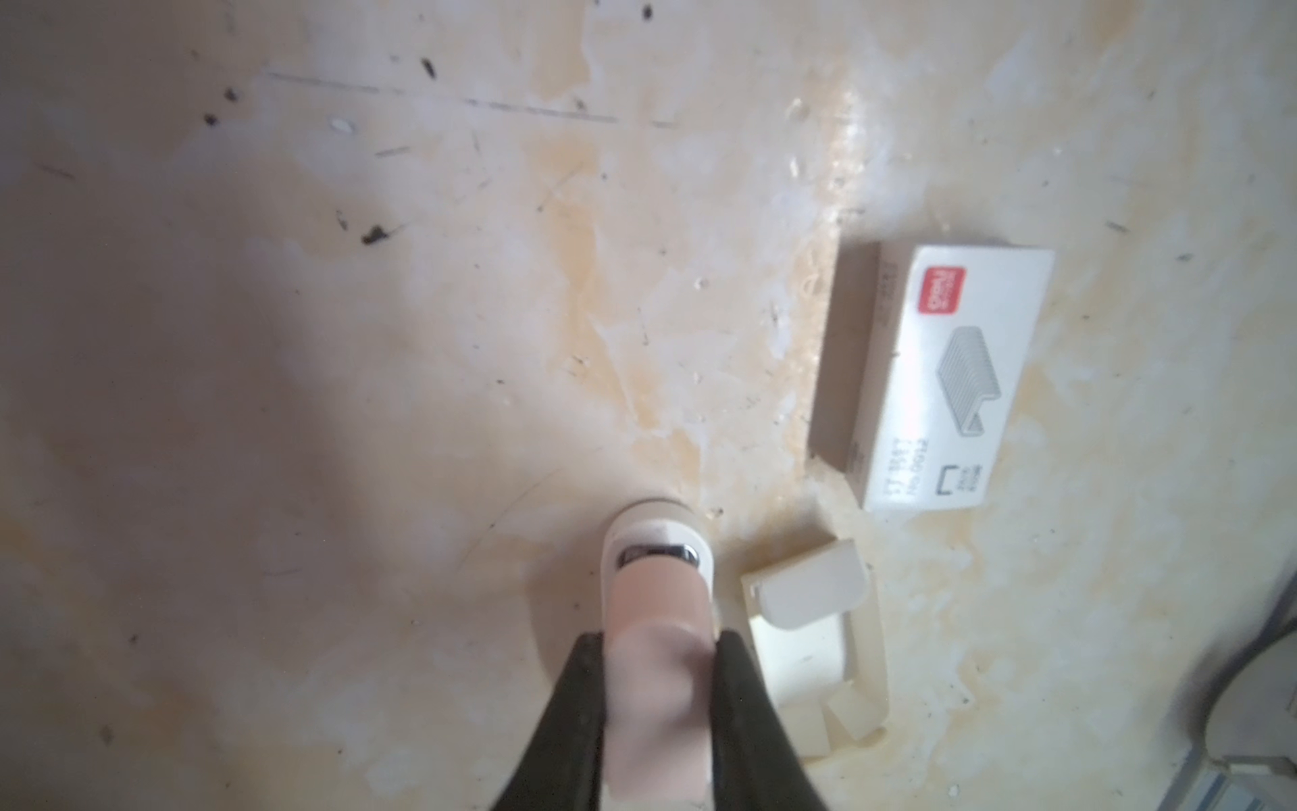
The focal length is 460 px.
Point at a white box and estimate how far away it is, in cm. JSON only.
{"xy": [956, 305], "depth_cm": 8.9}
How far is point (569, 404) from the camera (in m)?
0.103
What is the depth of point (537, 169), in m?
0.085
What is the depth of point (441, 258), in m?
0.089
